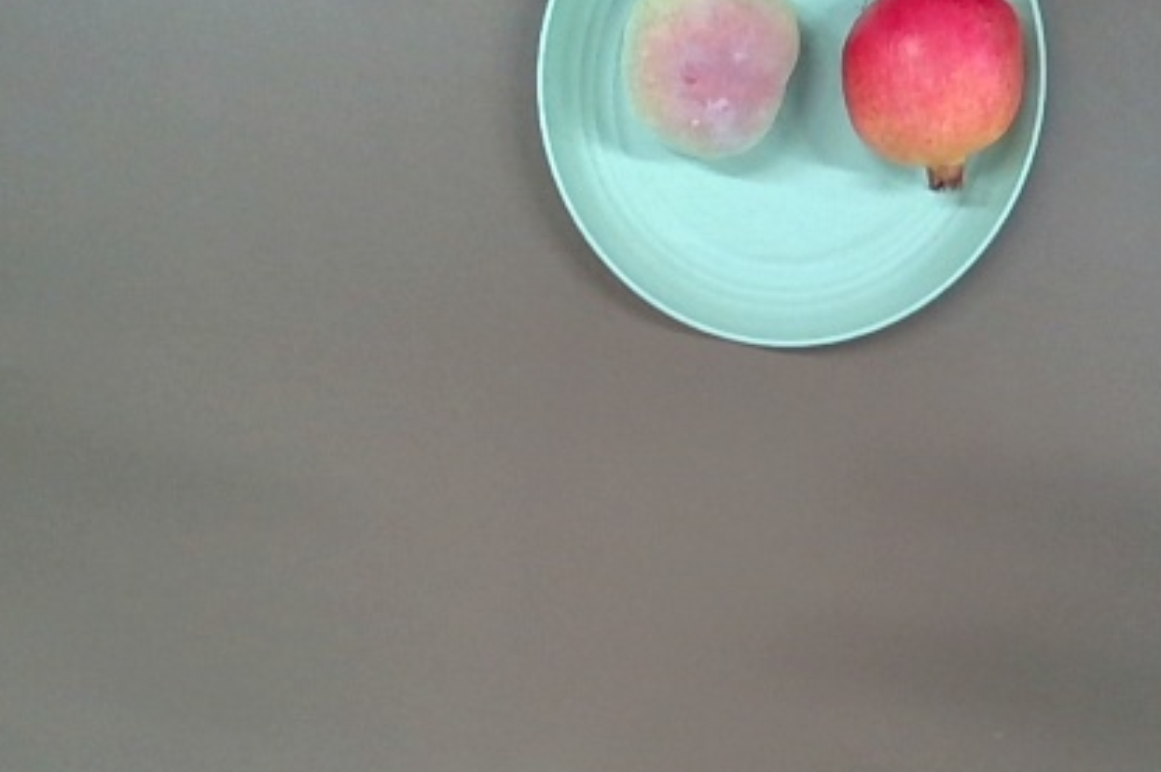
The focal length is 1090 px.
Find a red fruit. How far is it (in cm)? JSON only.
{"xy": [932, 54], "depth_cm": 42.5}
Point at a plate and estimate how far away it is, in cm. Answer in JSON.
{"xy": [804, 241], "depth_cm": 51.6}
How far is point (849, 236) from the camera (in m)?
0.515
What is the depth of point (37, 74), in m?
0.501
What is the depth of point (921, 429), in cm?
54.5
